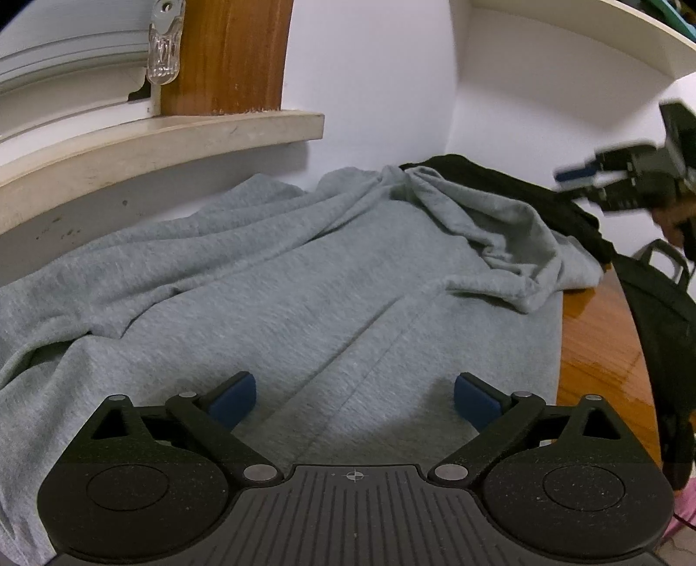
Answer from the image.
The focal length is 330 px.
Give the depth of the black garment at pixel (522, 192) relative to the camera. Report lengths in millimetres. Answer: 534 mm
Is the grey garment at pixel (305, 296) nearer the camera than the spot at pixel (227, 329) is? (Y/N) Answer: N
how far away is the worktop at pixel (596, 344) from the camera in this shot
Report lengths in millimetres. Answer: 224 mm
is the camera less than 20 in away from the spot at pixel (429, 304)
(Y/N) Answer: Y
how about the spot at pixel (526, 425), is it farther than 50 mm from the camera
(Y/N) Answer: Y
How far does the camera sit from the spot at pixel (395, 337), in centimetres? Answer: 18.0 cm
